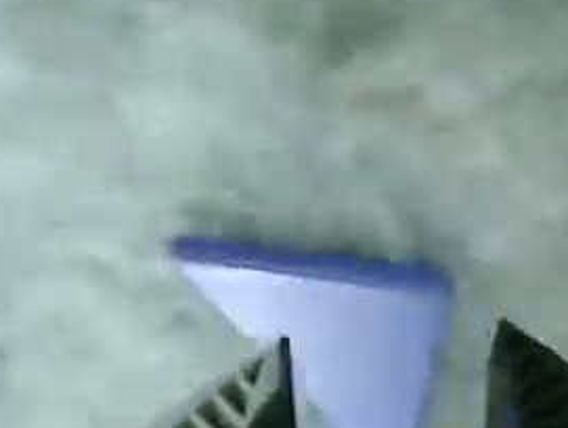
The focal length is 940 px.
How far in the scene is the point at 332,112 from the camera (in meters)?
0.159

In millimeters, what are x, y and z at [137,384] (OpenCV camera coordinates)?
(-27, 32, 182)

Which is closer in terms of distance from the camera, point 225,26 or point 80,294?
point 225,26

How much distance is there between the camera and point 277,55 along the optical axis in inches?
6.13

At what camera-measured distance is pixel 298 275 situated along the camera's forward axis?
0.164m

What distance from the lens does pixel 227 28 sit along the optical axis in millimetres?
155

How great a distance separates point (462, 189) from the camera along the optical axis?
0.534 ft

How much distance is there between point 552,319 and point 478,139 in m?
0.039

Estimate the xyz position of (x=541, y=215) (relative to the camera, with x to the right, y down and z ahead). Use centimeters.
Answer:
(4.5, 0.0, 16.3)

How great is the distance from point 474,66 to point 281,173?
3.7 centimetres

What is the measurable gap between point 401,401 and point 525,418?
2.66 inches

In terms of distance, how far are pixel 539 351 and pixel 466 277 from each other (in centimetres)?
5.1

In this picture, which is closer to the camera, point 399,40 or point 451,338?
point 399,40

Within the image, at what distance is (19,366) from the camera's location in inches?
7.18

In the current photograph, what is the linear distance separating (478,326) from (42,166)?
3.22 inches

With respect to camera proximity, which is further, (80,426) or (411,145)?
(80,426)

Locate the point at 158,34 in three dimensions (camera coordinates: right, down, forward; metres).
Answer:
(-0.020, -0.029, 0.156)

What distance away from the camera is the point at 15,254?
17.4 cm

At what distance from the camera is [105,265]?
0.568ft

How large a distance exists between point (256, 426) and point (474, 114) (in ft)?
0.239

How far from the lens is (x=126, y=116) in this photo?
16.2 cm
